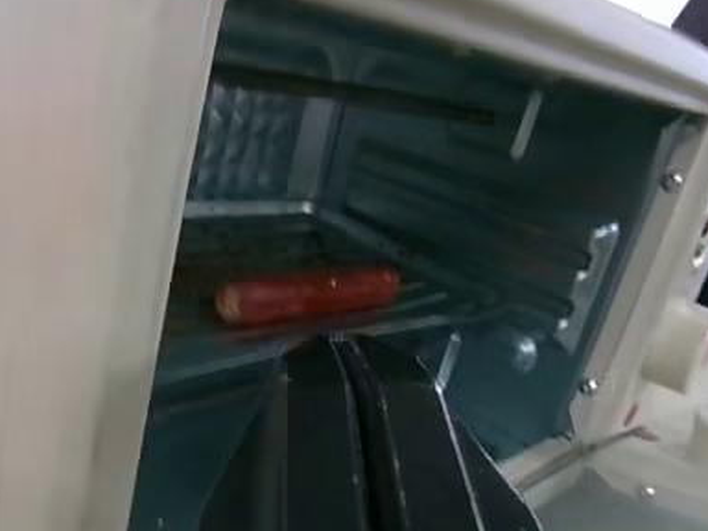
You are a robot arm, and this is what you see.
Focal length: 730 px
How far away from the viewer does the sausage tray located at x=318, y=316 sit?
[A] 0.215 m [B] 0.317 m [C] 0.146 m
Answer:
B
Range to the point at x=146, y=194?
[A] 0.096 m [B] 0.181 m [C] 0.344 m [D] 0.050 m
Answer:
A
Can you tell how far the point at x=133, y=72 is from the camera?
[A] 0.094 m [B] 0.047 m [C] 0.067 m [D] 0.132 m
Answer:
A
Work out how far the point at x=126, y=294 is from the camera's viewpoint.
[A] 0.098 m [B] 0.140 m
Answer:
A
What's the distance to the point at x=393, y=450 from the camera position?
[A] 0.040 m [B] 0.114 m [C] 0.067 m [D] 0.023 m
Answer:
C
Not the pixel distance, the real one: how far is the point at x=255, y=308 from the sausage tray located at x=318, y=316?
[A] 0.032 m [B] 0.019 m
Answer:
A
